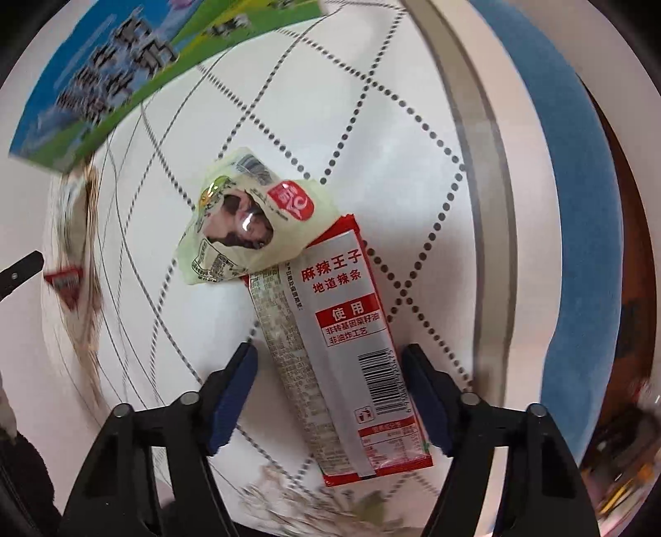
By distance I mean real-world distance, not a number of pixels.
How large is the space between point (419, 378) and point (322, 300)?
0.051m

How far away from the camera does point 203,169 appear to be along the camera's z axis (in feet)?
0.437

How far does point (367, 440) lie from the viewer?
0.354 ft

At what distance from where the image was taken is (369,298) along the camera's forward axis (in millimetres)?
103

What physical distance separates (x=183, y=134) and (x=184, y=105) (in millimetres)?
32

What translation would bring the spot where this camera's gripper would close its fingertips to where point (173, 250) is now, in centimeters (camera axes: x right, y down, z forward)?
(-9.7, -5.6, 1.0)

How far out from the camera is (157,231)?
0.144m

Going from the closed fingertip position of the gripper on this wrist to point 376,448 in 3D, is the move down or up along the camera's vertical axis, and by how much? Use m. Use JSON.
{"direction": "down", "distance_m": 0.049}

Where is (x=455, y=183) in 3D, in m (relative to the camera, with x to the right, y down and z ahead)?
(0.058, -0.044, 0.099)

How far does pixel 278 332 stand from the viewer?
0.372 ft

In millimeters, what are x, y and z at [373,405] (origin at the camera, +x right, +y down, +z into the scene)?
(22, 57, 105)

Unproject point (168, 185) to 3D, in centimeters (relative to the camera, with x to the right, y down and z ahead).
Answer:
(-10.8, -6.5, 14.1)

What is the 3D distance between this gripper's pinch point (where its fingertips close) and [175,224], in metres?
0.120

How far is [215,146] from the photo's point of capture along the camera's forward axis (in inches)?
5.18

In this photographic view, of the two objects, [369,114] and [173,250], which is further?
[173,250]

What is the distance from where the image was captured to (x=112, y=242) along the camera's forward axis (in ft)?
0.542

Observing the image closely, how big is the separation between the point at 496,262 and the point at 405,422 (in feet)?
0.280

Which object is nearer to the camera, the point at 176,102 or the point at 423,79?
the point at 423,79

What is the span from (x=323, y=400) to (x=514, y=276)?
10.8 cm

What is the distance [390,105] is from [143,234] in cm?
18.0

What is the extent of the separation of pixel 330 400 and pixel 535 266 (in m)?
0.119

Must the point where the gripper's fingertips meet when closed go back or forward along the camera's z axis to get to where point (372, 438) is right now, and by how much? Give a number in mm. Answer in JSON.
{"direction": "back", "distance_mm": 22}

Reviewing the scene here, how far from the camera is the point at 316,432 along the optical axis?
0.114 m

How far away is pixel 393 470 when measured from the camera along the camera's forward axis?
10.7cm

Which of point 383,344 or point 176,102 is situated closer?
point 383,344
